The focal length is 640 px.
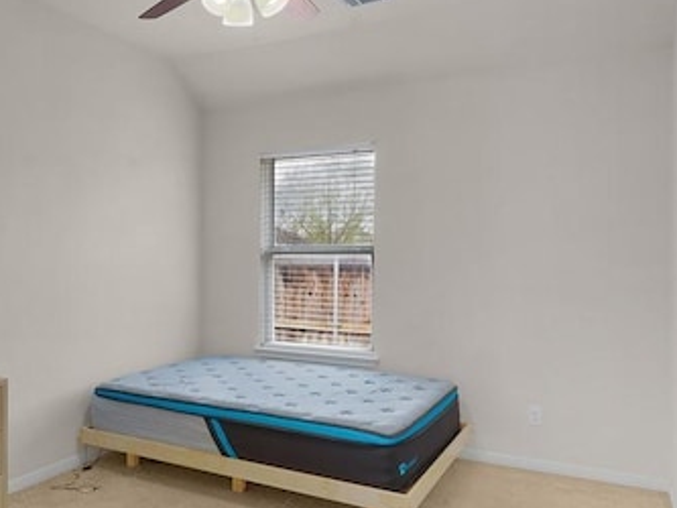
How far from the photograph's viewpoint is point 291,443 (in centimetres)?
312

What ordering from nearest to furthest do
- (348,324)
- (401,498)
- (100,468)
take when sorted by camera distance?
(401,498), (100,468), (348,324)

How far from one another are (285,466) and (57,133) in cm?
222

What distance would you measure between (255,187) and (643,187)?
7.85ft

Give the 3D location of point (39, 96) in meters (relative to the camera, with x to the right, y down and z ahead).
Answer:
(-1.67, -0.89, 3.33)

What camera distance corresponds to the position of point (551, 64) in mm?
4020

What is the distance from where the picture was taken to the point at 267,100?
182 inches

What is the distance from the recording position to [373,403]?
3.43 m

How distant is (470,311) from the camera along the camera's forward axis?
13.8 feet

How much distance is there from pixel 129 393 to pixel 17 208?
1.21 meters

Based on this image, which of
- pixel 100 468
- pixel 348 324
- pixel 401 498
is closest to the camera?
pixel 401 498

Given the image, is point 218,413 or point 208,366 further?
point 208,366

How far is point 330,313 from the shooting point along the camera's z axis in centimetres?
462

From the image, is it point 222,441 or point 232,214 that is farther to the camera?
point 232,214

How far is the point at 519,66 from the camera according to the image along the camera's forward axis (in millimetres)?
4063

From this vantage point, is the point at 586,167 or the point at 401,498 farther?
the point at 586,167

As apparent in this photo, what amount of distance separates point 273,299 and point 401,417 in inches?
72.5

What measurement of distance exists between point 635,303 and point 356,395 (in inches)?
63.6

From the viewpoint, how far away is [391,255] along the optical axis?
172 inches

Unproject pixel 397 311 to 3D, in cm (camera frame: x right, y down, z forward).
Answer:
(36, 38, 435)

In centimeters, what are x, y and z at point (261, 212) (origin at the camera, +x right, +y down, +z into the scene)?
(-58, -31, 469)

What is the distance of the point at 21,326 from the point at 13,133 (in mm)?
1049

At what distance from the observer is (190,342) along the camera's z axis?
471 centimetres
